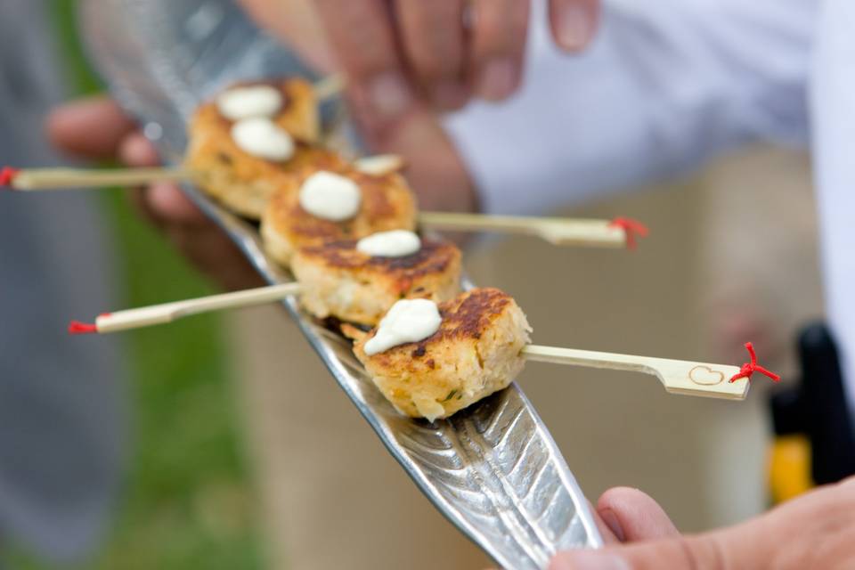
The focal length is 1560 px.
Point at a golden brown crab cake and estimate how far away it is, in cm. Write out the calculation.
Position in the image: (453, 357)
Opposite edges: (384, 393), (525, 318)
Size in pixels = √((525 - 384)² + (393 - 318)²) = 160 px
Actual size ≈ 4.8 cm
Distance from the camera = focal length · actual size / size in pixels = 1560 · 4.8 / 160 = 46.8 cm
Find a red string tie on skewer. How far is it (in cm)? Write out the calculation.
Position in the image: (753, 368)
Opposite edges: (743, 364), (780, 378)
Size in pixels = √((780 - 743)² + (378 - 364)²) = 40 px
Actual size ≈ 1.1 cm
Distance from the camera = focal length · actual size / size in pixels = 1560 · 1.1 / 40 = 42.9 cm
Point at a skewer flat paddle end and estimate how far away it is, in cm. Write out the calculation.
Position in the image: (705, 381)
Opposite edges: (659, 375), (750, 386)
Size in pixels = √((750 - 659)² + (386 - 375)²) = 92 px
Actual size ≈ 2.6 cm
Distance from the camera = focal length · actual size / size in pixels = 1560 · 2.6 / 92 = 44.1 cm
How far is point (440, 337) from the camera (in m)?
0.482
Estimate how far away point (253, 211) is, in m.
0.605
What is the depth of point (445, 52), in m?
0.634
